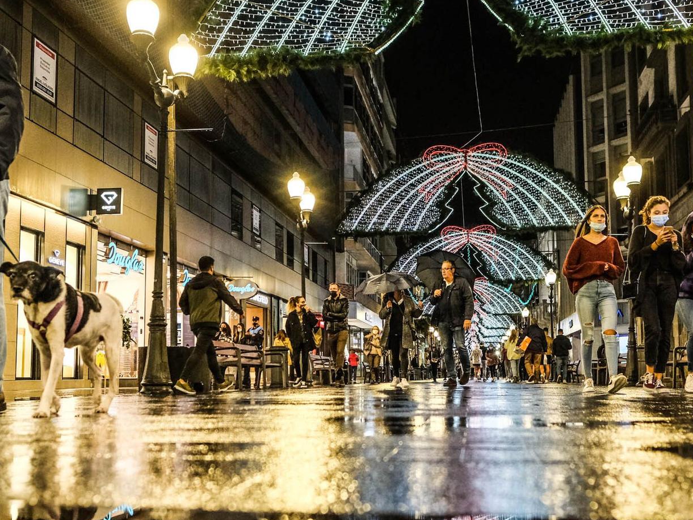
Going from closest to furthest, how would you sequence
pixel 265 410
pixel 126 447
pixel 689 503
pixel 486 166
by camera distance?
1. pixel 689 503
2. pixel 126 447
3. pixel 265 410
4. pixel 486 166

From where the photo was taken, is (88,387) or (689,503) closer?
(689,503)

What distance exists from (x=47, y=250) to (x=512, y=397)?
1207 centimetres

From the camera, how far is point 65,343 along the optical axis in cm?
549

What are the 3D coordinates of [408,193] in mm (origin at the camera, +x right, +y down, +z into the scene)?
(2166, -2283, 27305)

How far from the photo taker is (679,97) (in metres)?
29.9

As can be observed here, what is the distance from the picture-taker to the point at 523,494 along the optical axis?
5.25 feet

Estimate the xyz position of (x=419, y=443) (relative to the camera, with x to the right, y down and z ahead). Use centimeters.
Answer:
(28, 70, 294)

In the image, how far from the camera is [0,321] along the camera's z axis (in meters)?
4.90

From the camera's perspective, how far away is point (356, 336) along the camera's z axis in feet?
199

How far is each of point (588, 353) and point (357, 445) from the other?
8.99 metres

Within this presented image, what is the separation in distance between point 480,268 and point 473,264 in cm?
74

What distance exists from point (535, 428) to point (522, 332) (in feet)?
97.9

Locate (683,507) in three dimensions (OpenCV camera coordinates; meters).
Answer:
(0.63, 0.46, 1.44)

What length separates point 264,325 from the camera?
34488 mm

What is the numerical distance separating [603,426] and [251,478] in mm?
2423

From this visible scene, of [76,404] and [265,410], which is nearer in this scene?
[265,410]

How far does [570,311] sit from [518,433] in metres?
57.7

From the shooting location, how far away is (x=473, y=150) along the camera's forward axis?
24.7 metres

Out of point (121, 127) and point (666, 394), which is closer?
point (666, 394)

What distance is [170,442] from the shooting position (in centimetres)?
297

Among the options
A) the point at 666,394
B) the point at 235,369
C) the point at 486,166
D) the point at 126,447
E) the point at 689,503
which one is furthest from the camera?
the point at 486,166

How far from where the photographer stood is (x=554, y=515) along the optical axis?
1335mm
